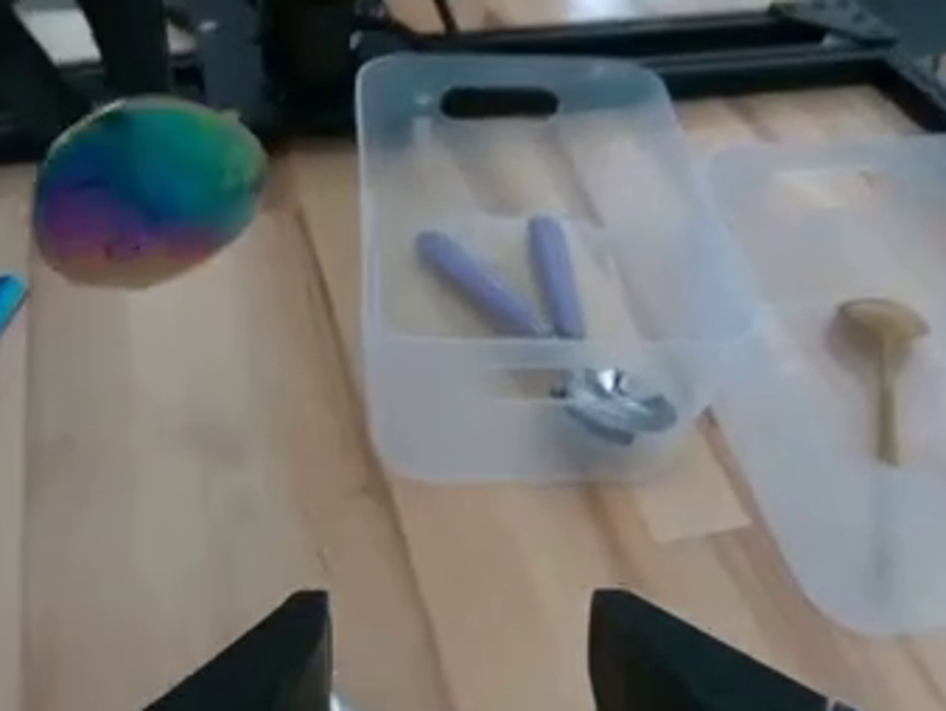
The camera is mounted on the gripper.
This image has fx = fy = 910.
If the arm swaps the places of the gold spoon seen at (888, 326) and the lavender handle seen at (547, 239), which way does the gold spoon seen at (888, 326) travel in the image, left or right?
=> left
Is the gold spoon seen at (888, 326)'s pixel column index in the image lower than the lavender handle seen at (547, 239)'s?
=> no
